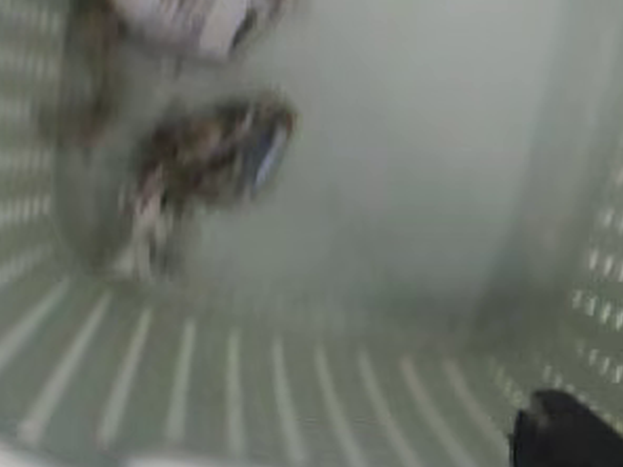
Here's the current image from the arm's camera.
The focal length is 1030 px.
The spot at pixel x=466, y=120 closer than 20 in to the lens?
[A] Yes [B] No
[A] Yes
Say whether the spot at pixel x=571, y=7 is located less than 18 in from the camera that shot this.
[A] No [B] Yes
[B] Yes
If you stretched a string from the spot at pixel x=571, y=7 straight to the spot at pixel x=451, y=141, how long would it be?
[A] 6.6 in [B] 0.8 in [C] 1.6 in [D] 3.3 in
[C] 1.6 in
